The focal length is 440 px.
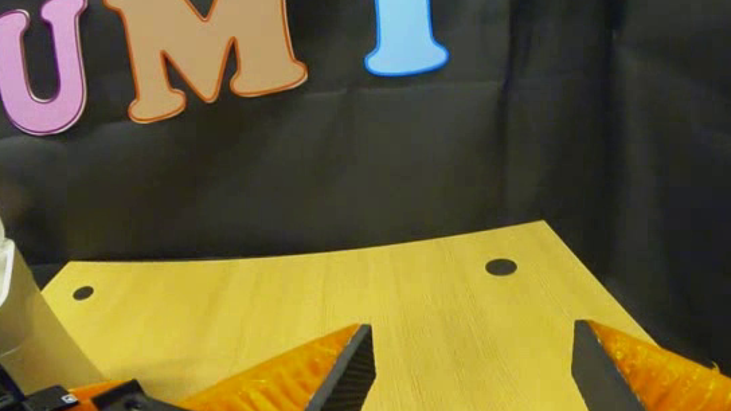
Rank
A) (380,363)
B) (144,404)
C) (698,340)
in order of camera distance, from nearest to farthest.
(144,404) → (380,363) → (698,340)

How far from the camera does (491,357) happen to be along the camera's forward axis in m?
0.57

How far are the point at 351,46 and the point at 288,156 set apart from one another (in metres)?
0.27

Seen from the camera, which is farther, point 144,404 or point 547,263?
point 547,263

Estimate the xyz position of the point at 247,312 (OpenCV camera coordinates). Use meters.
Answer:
(-0.215, 0.213, 0.748)

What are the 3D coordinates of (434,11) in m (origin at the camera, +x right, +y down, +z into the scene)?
(0.120, -0.426, 0.775)

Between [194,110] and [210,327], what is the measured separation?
0.45m

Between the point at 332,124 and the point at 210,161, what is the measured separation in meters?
0.26

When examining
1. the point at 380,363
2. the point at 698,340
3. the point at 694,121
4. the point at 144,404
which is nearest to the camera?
the point at 144,404

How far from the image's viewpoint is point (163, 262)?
3.060 ft

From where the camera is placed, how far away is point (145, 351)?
0.64m

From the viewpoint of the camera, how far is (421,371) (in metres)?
0.56

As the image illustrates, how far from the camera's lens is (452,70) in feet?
2.73

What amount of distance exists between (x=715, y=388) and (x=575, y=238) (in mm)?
1067

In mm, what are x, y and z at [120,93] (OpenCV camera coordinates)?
(-499, -232, 752)

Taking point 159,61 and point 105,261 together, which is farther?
point 105,261

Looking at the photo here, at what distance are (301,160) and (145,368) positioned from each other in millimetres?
536

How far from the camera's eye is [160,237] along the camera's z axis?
0.90 m

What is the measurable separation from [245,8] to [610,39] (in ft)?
2.64

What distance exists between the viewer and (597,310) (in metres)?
0.61

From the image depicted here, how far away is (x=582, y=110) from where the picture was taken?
0.90 metres

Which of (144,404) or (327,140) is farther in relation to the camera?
(327,140)

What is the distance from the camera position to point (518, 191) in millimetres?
961
